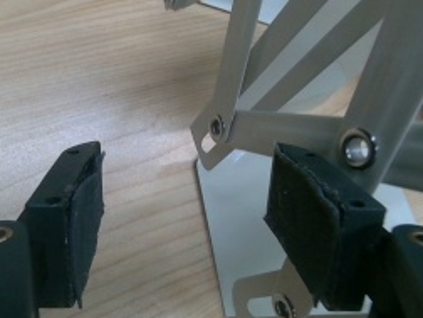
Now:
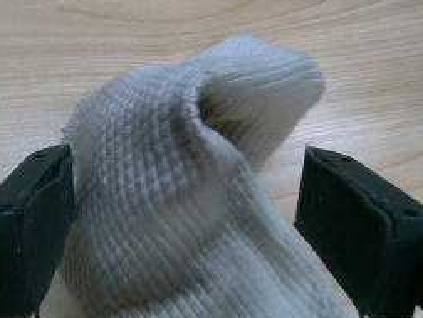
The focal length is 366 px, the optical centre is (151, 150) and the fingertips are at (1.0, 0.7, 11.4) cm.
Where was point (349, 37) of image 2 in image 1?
[16, 44]
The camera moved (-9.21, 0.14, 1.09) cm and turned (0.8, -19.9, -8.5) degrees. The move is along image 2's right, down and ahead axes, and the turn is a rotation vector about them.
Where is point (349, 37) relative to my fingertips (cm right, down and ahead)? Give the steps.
Same point in image 1: (16, 44)
Lens distortion: small
Without the rotation = (16, 44) rotated by (-0.8, 19.9, 8.5) degrees = (164, 47)
Disparity in x = 164 - 349 = -185 px
Pixels from centre = 164 - 151 = 13 px
Depth = (focal length × move right - pixels from centre × move ahead) / disparity = (366 × (-9.21) - 13 × 1.09) / (-185) = (-3370.86 - 14.17) / (-185) = -3385.03 / (-185) = 18.3 cm
Right of the camera = (x - centre x) × depth / focal length = (349 - 151) × 18.3 / 366 = 9.9 cm
Down from the camera = (y - centre y) × depth / focal length = (37 - 150) × 18.3 / 366 = -5.7 cm
Offset = (right, down, depth) - fingertips = (9.9, -5.7, 18.3) - (1.0, 0.7, 11.4) = (8.9, -6.4, 6.9) cm
If I closed now, would that point be between the fingertips? no
